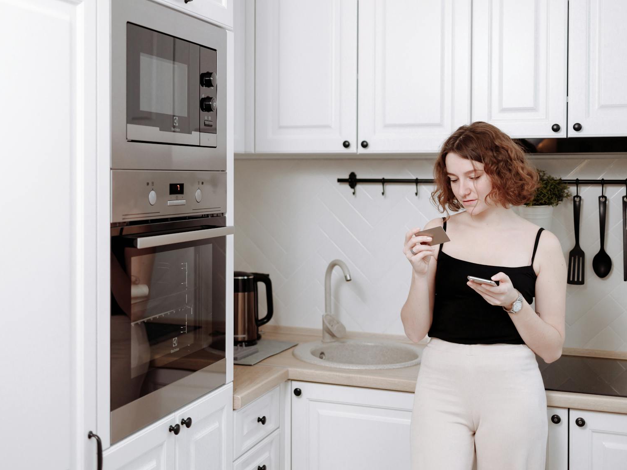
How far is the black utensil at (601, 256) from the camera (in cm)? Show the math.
Endpoints: (602, 194), (601, 278)
True size ≈ 29.5 cm
Size in pixels = √((602 − 601)² + (278 − 194)²) = 84 px
Focal length ≈ 680 px
Depth = focal length × true size / size in pixels = 680 × 29.5 / 84 = 238.8 cm
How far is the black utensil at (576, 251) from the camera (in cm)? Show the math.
Endpoints: (578, 194), (575, 284)
True size ≈ 32.0 cm
Size in pixels = √((578 − 575)² + (284 − 194)²) = 90 px
Depth = focal length × true size / size in pixels = 680 × 32.0 / 90 = 241.8 cm
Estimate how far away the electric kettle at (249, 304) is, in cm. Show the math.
Endpoints: (253, 272), (253, 345)
True size ≈ 26.7 cm
Size in pixels = 345 − 272 = 73 px
Depth = focal length × true size / size in pixels = 680 × 26.7 / 73 = 248.7 cm
